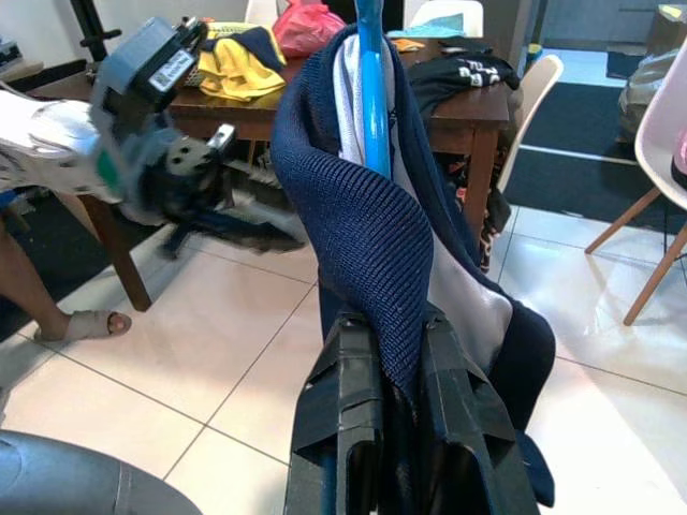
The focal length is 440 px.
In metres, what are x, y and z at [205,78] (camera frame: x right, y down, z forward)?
(-0.299, -0.370, 0.941)

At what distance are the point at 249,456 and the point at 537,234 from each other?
1071 millimetres

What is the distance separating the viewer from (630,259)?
1.278m

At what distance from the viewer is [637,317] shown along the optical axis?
43.63 inches

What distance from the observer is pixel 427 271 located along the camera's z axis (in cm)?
8.4

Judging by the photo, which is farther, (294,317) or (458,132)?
(294,317)

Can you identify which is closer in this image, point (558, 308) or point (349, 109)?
point (349, 109)

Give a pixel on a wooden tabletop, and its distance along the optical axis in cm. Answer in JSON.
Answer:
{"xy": [268, 98], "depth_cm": 90.3}

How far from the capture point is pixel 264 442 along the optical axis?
0.954 meters

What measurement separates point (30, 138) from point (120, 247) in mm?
974

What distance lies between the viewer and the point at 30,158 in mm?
292

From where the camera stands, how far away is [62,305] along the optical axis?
1.338 metres

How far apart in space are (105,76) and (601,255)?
141.2 cm

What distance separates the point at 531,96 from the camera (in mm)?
842

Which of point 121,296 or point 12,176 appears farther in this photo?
point 121,296

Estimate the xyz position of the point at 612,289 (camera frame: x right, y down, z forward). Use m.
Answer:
(0.747, 0.112, 1.190)

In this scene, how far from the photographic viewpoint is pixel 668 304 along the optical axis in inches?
44.71

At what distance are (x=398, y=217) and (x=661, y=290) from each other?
54.89 inches
